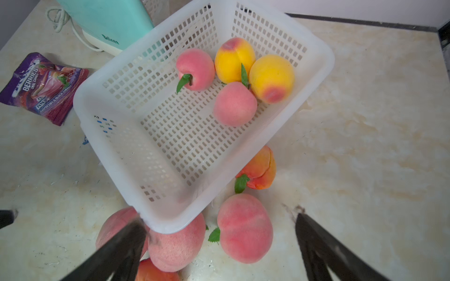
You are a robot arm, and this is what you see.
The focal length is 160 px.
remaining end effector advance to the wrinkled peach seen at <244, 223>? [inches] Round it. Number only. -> 3
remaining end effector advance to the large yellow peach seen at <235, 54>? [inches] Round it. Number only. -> 10
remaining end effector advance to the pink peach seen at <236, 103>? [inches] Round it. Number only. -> 8
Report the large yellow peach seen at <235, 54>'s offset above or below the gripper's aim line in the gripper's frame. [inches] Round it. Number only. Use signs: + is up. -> 3
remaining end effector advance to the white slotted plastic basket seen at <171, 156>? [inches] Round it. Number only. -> 8
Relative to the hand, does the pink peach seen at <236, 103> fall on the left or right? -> right
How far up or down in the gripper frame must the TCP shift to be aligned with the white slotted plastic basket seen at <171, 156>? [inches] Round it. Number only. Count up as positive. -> -3
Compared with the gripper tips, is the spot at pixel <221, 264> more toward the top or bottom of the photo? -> bottom
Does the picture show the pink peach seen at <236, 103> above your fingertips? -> yes
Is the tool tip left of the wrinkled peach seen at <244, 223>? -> yes
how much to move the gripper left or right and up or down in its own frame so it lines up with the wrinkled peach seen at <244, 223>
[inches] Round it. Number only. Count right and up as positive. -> [1, -4]
